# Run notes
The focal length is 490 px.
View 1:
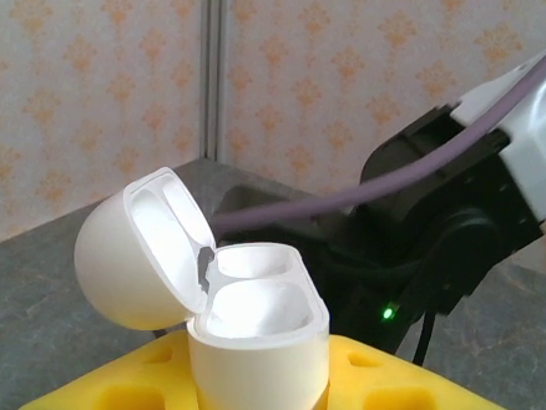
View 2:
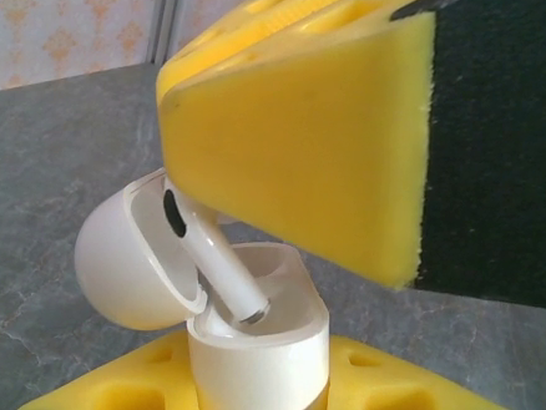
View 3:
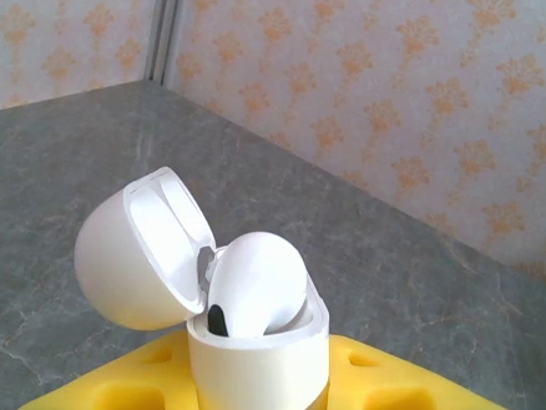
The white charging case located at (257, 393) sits 2.5 inches from the camera.
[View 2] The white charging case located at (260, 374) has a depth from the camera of 2.5 inches.
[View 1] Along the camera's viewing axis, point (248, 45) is 34.4 inches out.
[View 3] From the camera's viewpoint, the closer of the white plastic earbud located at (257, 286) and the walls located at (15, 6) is the white plastic earbud.
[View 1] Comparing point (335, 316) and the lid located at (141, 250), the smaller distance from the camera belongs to the lid located at (141, 250).
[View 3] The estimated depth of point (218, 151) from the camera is 27.2 inches.
